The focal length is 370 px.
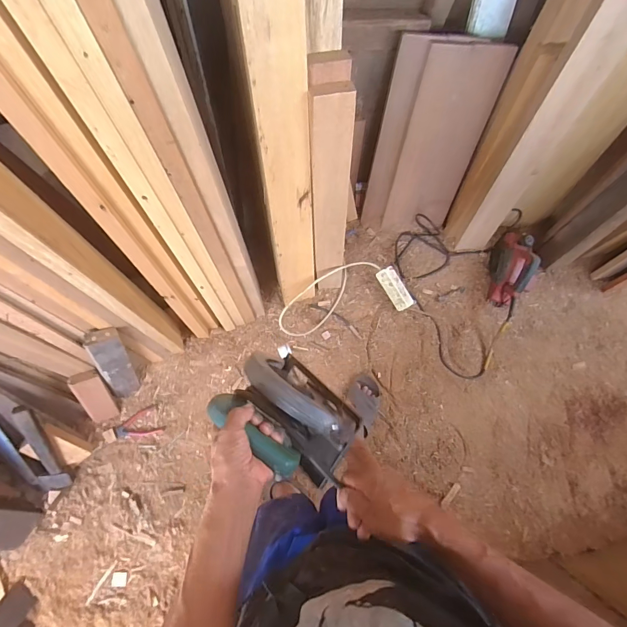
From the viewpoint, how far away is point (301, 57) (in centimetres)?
64.6

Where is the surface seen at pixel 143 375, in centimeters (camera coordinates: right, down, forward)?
(-56.1, 20.5, 120.6)

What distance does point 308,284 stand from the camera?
118.3cm

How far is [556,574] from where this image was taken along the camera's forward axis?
3.277 ft

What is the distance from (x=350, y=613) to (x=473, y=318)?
1135 mm

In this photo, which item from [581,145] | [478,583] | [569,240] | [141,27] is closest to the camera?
[478,583]

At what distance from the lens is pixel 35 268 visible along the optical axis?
68.1cm

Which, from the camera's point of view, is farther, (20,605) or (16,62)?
(20,605)

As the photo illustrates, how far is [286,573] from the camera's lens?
0.495 m

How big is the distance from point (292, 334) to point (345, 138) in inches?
26.52

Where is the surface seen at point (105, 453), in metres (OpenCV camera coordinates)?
(-0.661, 0.444, 1.162)

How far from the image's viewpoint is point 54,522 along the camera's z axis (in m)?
1.097

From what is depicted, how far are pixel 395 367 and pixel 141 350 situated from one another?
0.848 metres

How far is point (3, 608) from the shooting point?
1.014m

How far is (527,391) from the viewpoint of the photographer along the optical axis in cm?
129.0

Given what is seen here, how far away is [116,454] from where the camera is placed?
3.839 feet

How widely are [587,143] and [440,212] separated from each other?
0.428 metres

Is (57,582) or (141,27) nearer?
(141,27)

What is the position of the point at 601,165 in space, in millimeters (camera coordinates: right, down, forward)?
(825, -423, 1047)

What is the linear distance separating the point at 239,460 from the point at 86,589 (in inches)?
41.90

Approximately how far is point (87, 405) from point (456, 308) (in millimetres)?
1242

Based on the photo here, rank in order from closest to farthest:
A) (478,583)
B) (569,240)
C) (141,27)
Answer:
(478,583), (141,27), (569,240)

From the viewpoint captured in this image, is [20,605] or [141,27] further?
[20,605]
